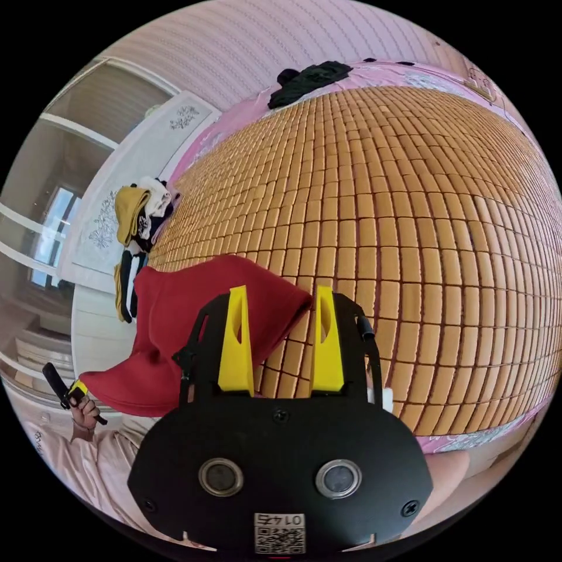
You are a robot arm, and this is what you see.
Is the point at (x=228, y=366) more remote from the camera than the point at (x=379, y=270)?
No.
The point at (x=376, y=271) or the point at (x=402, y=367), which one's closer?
point at (x=402, y=367)
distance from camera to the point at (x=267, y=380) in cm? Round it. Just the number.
20
